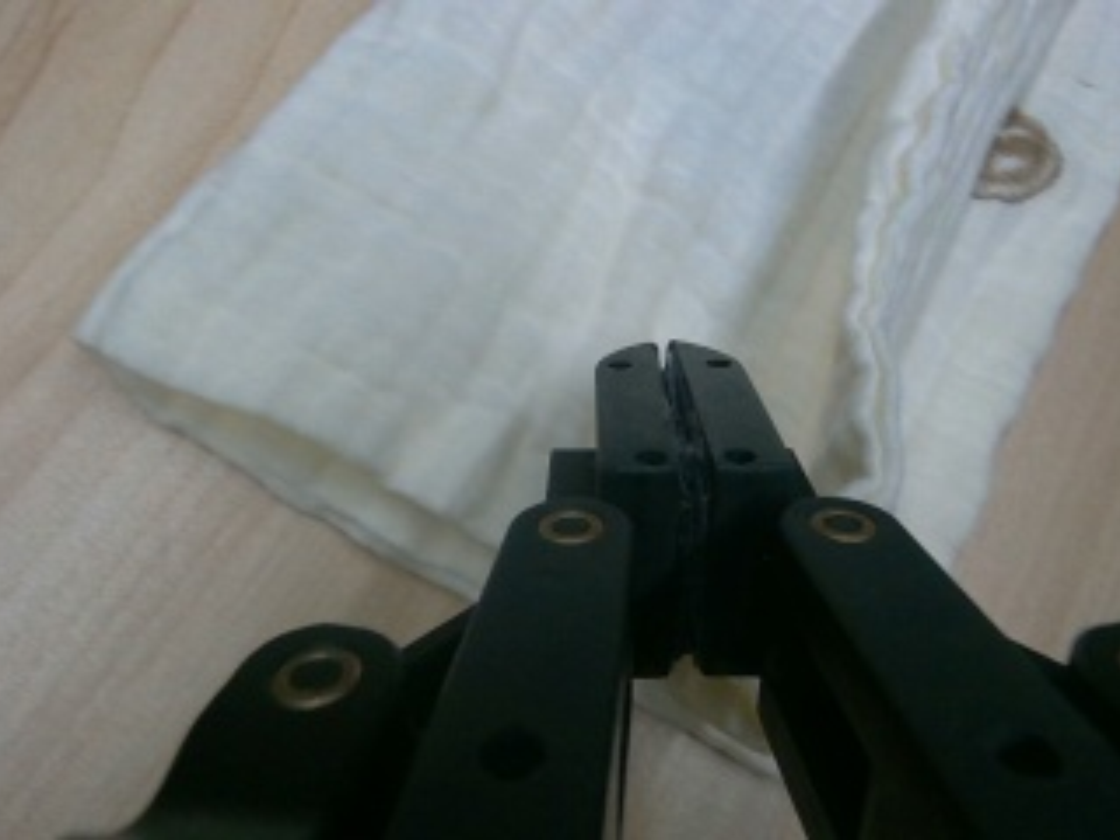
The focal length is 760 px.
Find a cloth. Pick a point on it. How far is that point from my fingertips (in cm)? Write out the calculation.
Where the fingertips would meet: at (676, 433), depth ≈ 11.2 cm
Cloth: at (551, 183), depth ≈ 13.9 cm
Forward = object depth - fingertip depth = 13.9 - 11.2 = 2.7 cm
Right of the fingertips ≈ -2.0 cm
Down from the fingertips ≈ -4.5 cm
Total distance = sqrt(forward^2 + right^2 + down^2) = sqrt(2.7^2 + (-2.0)^2 + (-4.5)^2) = 5.6 cm
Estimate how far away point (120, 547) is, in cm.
10.9
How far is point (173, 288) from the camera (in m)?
0.121
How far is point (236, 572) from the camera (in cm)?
11.0
